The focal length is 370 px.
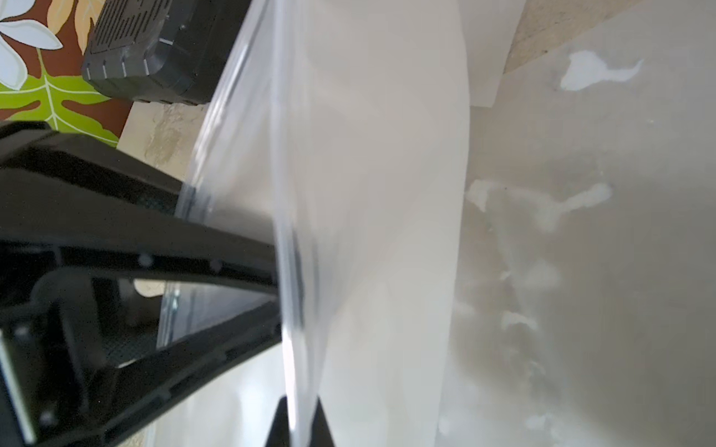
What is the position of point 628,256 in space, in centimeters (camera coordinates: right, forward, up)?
(10.9, 17.8, -1.2)

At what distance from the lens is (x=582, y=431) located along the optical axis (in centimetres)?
17.2

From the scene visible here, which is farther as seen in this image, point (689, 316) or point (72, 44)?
point (72, 44)

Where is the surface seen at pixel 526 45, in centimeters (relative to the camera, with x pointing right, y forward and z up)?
(9.0, 22.1, 9.2)

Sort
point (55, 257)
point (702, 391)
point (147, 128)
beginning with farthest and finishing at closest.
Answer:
point (147, 128) > point (702, 391) > point (55, 257)

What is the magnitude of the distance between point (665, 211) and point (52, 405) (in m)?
0.22

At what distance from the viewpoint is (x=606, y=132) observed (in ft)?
0.63

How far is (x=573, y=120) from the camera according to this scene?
200 millimetres

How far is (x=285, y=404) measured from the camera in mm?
87

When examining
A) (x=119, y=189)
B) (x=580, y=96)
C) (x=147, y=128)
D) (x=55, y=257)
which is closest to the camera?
(x=55, y=257)

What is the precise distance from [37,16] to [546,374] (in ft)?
2.17

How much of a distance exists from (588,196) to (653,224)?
24mm

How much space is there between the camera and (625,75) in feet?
0.64

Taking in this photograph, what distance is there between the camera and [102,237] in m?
0.07

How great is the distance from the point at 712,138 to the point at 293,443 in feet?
0.64

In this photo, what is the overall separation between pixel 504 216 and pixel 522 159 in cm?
2.9

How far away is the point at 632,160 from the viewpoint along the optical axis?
0.18 metres

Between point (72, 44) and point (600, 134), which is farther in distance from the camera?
point (72, 44)

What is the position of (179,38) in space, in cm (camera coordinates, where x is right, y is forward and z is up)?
(-17.0, 32.4, 16.5)

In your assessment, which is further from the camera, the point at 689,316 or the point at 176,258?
the point at 689,316

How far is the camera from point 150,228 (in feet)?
0.24

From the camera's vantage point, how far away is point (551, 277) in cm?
19.0

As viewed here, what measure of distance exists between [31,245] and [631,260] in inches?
8.16
